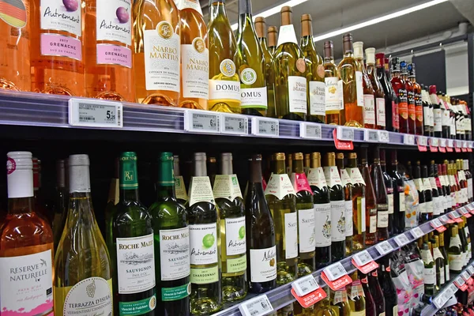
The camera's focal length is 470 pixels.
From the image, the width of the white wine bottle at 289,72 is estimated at 81 mm.
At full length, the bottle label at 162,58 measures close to 112 mm.
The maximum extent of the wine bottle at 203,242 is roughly 294 mm.
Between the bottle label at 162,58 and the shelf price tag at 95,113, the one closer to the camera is the shelf price tag.
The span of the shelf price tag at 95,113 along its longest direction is 75 mm.
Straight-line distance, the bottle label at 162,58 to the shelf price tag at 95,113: 177 mm.
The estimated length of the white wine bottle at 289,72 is 288 mm.
